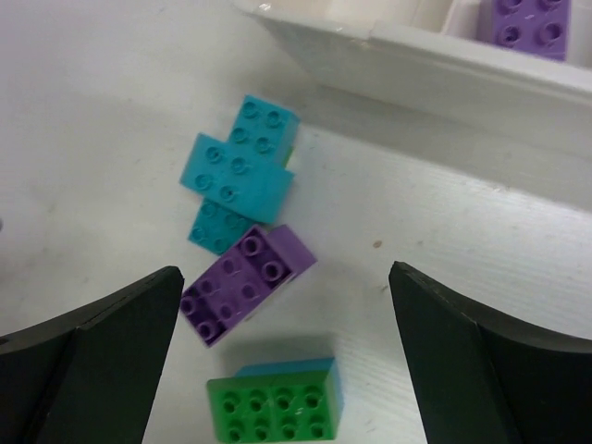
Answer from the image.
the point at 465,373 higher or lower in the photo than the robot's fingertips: lower
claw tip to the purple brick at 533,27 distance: 15.6 centimetres
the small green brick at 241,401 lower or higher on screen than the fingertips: lower
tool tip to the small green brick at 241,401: 10.2 centimetres
